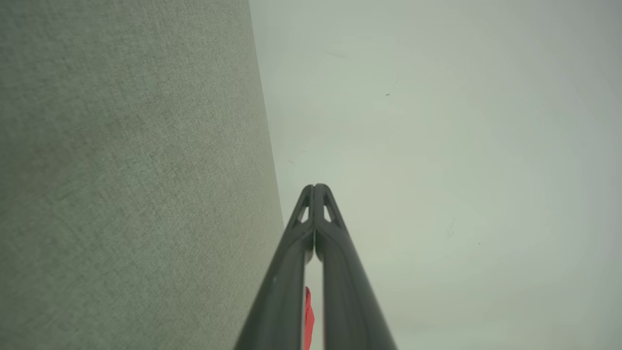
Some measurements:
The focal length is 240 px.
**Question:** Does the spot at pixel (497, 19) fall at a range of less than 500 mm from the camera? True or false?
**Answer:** True.

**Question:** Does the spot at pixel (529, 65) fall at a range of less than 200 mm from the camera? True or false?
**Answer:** False.

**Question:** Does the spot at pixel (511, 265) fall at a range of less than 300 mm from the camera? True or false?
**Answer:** False.

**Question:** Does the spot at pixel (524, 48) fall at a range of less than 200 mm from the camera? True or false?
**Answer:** False.

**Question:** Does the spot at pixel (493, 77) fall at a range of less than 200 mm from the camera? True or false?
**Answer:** False.

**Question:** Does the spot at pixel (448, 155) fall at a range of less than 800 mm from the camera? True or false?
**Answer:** True.

